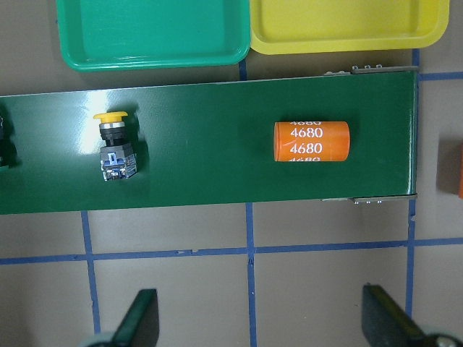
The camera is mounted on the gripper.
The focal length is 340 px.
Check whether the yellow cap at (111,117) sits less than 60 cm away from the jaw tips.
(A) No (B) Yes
B
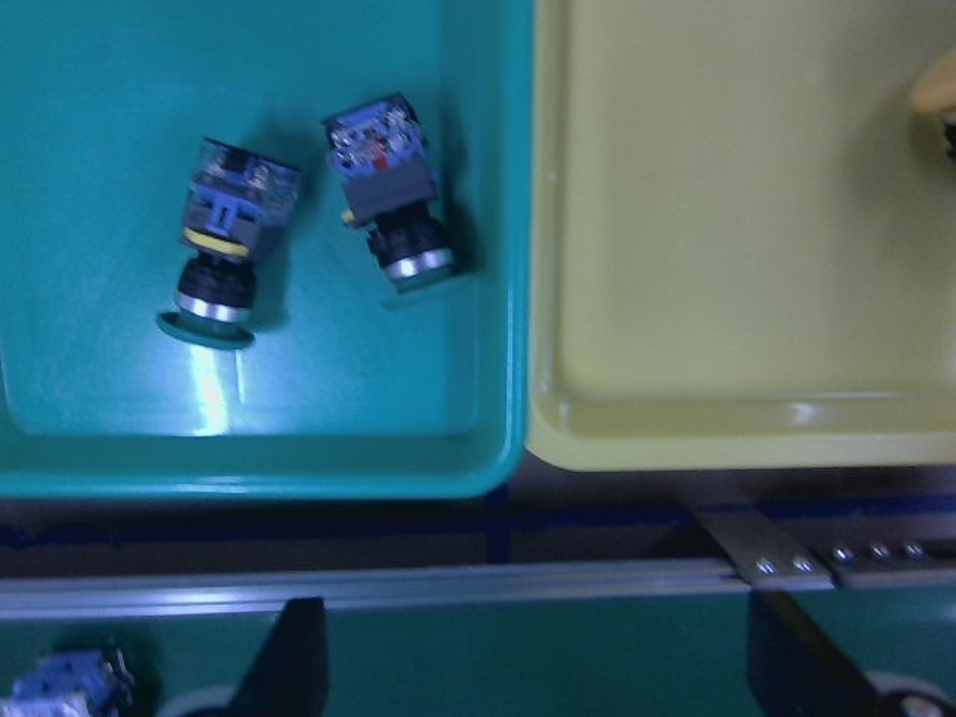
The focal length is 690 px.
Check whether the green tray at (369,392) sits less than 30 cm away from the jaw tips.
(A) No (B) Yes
B
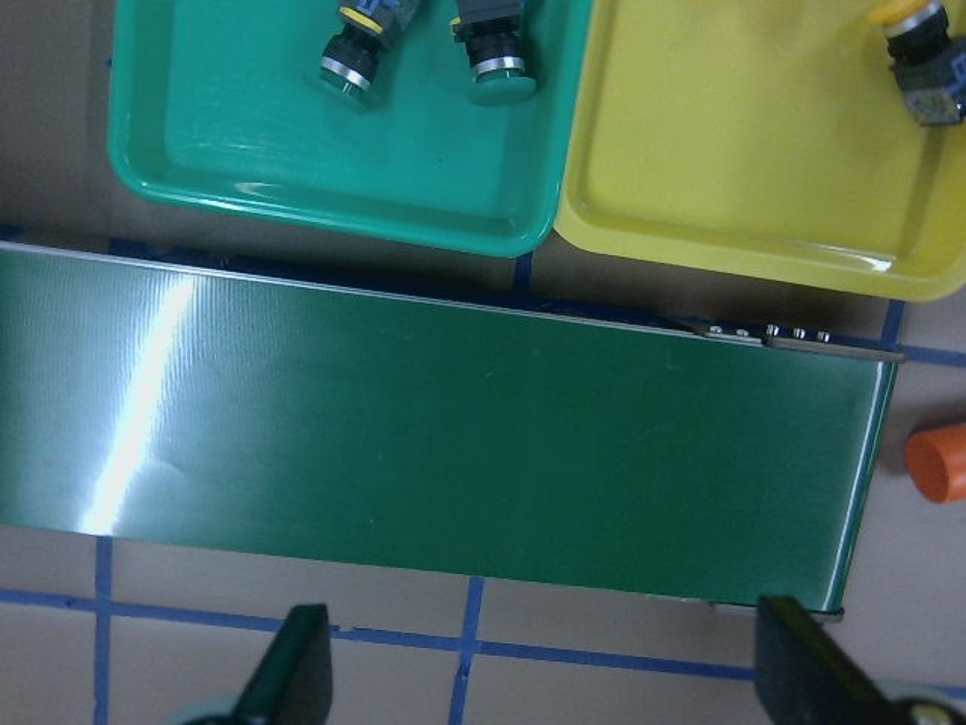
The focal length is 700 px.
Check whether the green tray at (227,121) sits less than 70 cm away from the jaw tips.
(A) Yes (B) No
A
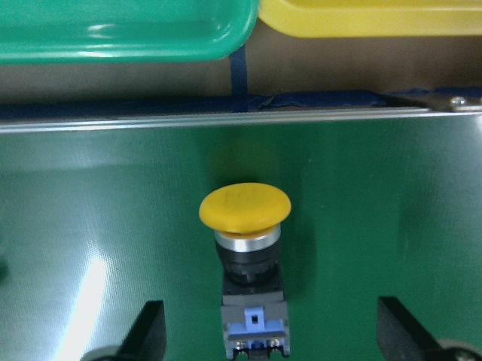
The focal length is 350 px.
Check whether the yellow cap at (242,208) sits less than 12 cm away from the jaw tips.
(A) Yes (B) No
A
